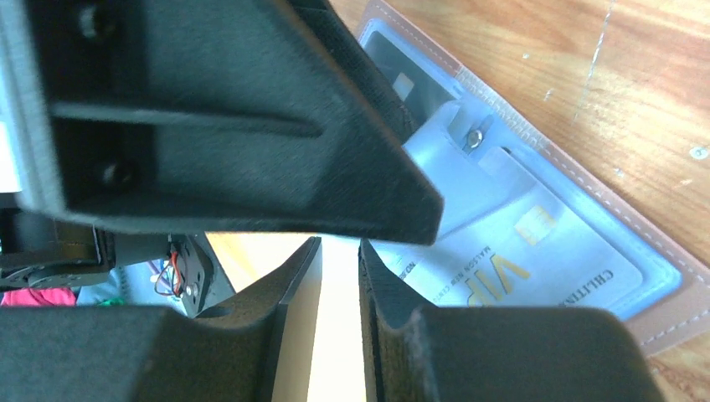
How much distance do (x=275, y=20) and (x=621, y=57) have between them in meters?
0.093

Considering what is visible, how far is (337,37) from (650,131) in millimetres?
98

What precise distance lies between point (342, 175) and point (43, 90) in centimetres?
5.6

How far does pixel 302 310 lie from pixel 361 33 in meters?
0.129

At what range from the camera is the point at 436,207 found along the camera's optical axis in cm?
8.1

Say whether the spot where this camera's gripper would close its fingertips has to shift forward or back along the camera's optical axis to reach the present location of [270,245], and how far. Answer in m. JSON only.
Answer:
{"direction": "forward", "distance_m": 0.107}

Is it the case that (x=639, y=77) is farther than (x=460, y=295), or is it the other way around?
(x=460, y=295)

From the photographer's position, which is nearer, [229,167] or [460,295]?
[229,167]

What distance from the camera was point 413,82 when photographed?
13.8 centimetres

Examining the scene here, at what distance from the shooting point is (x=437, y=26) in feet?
0.451

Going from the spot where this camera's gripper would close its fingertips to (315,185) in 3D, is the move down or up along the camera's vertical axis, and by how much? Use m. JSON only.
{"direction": "up", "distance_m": 0.023}

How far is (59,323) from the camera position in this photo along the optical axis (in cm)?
3.2

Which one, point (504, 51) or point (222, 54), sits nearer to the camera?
point (222, 54)

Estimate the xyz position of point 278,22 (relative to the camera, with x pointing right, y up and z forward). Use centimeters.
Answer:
(-1.4, 3.3, 6.7)

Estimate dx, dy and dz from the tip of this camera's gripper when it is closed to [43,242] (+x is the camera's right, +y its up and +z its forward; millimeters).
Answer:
(-243, -16, 140)

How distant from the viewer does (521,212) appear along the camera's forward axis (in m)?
0.113

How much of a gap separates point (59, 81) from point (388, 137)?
0.202ft

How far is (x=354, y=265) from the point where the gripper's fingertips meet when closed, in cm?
4.5

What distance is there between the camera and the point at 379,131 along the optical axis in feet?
0.244

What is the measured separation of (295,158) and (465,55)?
0.285 ft

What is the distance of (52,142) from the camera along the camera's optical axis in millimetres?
65

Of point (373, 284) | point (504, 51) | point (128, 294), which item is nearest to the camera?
point (373, 284)

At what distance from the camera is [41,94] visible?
62mm

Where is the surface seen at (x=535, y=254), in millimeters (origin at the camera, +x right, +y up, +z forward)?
(57, -17, 111)

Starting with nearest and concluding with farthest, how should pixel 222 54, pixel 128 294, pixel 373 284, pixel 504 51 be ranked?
pixel 222 54
pixel 373 284
pixel 504 51
pixel 128 294

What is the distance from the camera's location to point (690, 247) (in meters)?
0.091

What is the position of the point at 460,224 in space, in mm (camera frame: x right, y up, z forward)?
(39, -9, 129)
